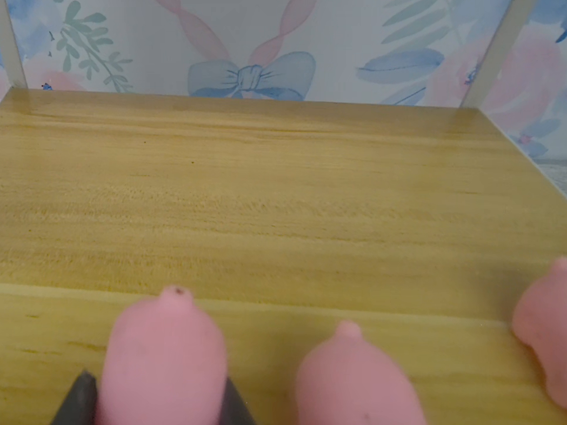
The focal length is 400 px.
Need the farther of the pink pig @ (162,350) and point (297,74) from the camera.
point (297,74)
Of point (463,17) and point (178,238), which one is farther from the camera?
point (463,17)
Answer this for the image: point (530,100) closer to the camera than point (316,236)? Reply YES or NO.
NO
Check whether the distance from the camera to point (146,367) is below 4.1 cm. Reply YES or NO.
NO
